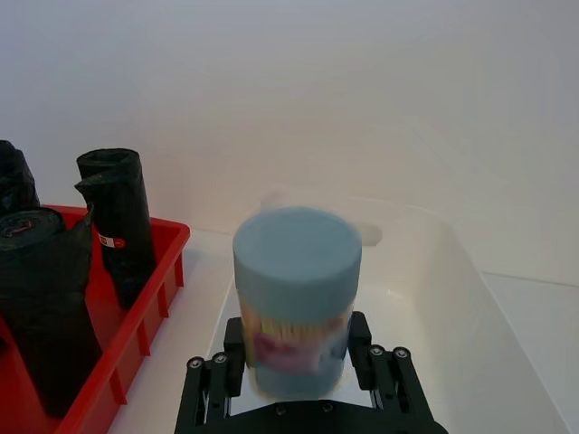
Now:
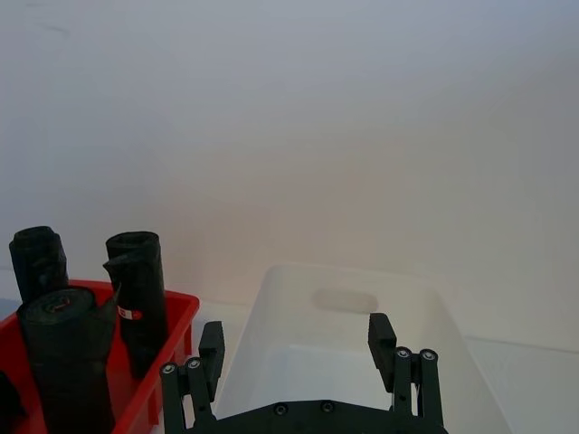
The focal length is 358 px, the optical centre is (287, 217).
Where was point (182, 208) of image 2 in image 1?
[167, 127]
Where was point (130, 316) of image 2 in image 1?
[112, 244]
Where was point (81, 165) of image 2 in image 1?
[46, 73]
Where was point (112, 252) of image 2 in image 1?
[85, 171]
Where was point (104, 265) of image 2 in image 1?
[76, 186]
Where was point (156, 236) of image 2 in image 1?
[136, 154]
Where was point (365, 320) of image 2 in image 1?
[367, 252]
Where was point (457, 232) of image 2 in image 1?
[472, 160]
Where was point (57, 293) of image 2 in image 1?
[16, 215]
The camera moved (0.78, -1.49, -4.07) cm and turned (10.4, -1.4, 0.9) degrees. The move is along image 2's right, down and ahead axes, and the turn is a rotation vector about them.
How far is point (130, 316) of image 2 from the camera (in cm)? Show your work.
In image 1: (112, 244)
Lens distortion: small
Corrected for the turn = (112, 244) rotated by (-10.4, 1.4, -0.9) degrees = (118, 313)
Disparity in x = 118 - 130 = -12 px
Pixels from centre = 118 - 287 = -169 px
Depth = (focal length * move right - pixels from centre * move ahead) / disparity = (358 * 0.78 - (-169) * (-4.07)) / (-12) = (279.24 - 687.83) / (-12) = -408.59 / (-12) = 34.0 cm
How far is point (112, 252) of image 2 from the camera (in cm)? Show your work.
In image 1: (85, 171)
Lens distortion: small
Corrected for the turn = (85, 171) rotated by (-10.4, 1.4, -0.9) degrees = (97, 239)
Disparity in x = 97 - 112 = -15 px
Pixels from centre = 97 - 287 = -190 px
Depth = (focal length * move right - pixels from centre * move ahead) / disparity = (358 * 0.78 - (-190) * (-4.07)) / (-15) = (279.24 - 773.3) / (-15) = -494.06 / (-15) = 32.9 cm
